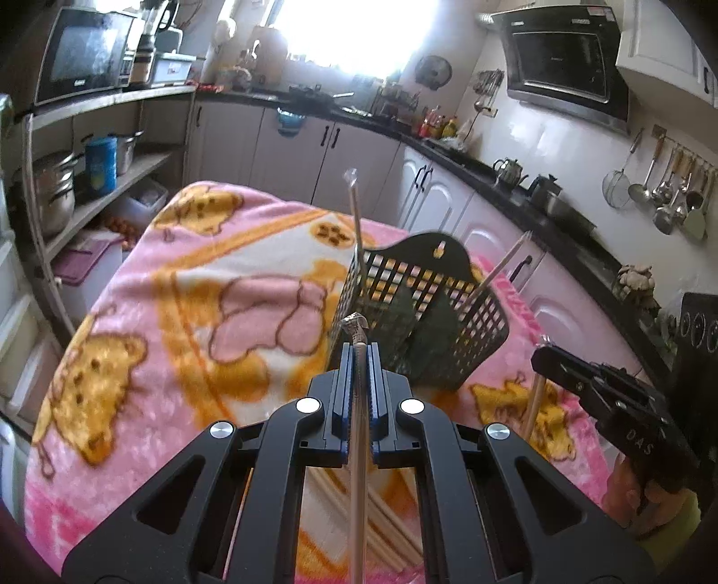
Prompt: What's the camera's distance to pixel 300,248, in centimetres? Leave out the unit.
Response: 45.8

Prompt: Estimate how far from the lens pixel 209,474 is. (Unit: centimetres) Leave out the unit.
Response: 4.8

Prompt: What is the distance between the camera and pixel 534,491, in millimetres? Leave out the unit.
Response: 45

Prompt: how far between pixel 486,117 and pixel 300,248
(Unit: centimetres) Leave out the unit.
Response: 185.1

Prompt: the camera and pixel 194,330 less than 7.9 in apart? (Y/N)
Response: N.

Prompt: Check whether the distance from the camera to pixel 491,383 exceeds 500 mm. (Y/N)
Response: N.

